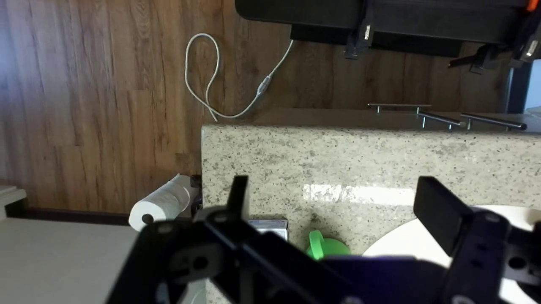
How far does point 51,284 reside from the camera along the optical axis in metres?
0.949

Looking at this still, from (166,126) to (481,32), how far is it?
1.130m

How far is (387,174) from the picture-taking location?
43.9 cm

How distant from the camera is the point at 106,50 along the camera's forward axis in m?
1.256

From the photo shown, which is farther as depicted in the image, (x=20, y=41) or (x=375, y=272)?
(x=20, y=41)

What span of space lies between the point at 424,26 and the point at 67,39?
1.374 meters

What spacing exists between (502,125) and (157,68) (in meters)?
1.151

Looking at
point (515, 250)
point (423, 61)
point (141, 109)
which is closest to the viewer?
point (515, 250)

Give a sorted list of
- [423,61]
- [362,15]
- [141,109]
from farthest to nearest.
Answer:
[141,109]
[423,61]
[362,15]

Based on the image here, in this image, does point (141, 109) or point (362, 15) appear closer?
point (362, 15)

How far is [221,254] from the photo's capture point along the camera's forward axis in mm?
109

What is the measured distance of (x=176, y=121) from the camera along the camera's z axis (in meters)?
1.274

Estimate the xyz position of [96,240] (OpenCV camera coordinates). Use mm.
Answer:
(-679, 339, 1195)

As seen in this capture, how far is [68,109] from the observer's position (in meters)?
1.331

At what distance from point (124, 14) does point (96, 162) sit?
632 millimetres

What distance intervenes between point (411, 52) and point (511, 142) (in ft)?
2.615

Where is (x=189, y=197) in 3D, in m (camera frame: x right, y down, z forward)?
(-0.318, 0.172, 1.176)

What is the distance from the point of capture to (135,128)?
1306 millimetres

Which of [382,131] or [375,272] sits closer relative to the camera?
[375,272]

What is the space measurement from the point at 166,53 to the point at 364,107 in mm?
801

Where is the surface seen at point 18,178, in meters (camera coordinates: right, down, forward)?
(-1.172, 0.119, 1.432)

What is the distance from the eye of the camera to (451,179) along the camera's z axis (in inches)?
16.83

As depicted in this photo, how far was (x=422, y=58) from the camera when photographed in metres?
1.133
